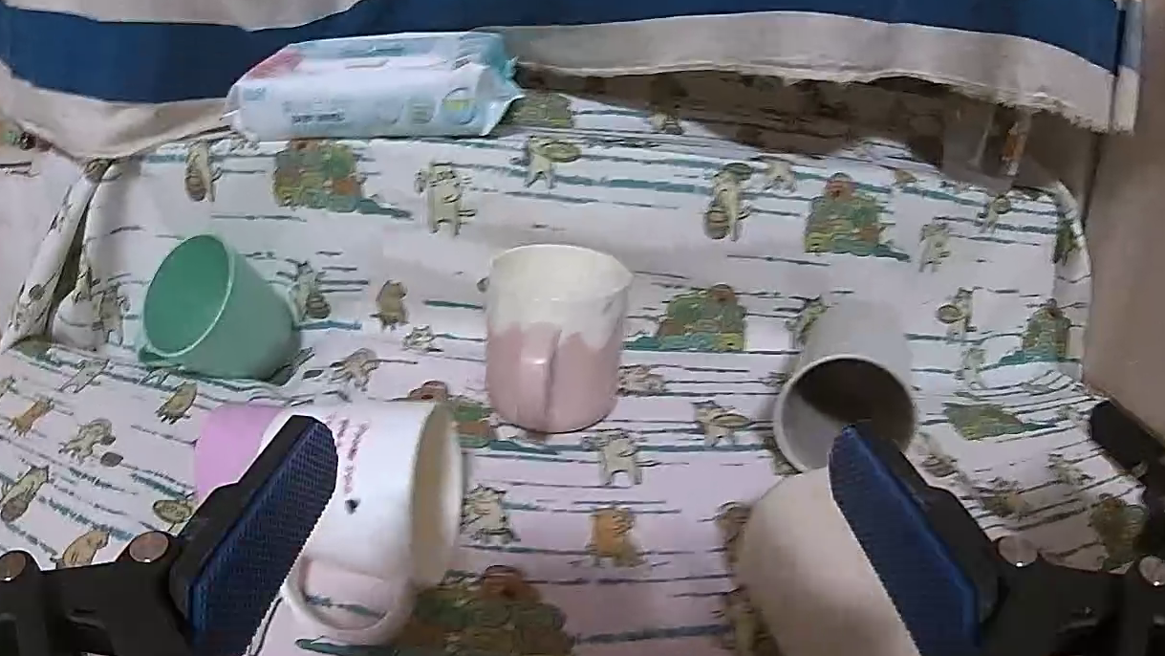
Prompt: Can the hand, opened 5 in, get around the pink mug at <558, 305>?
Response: Yes.

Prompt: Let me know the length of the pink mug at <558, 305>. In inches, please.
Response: Around 4.6 in.

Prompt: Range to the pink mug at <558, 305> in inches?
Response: Around 12.0 in.

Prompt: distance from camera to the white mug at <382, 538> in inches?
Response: Around 7.4 in.

